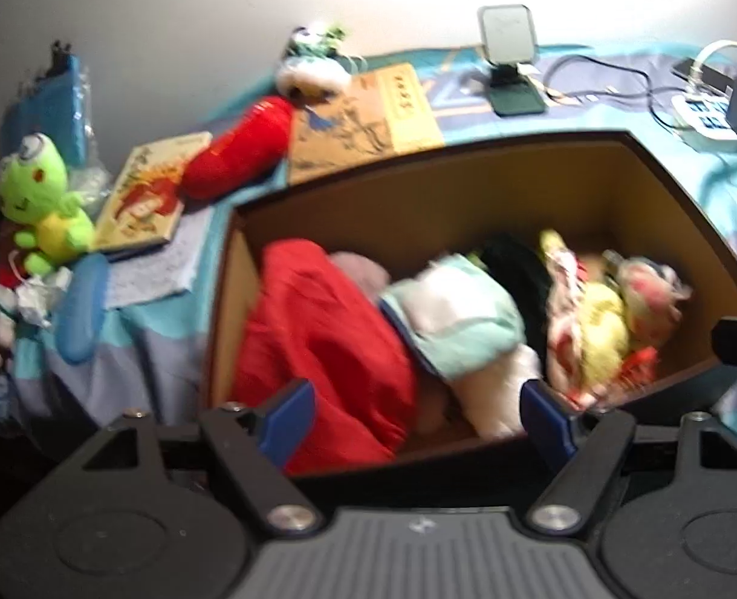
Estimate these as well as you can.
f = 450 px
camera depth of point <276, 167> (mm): 539
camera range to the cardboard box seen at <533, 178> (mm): 334
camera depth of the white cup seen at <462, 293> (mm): No white cup in view.
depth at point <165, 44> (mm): 560
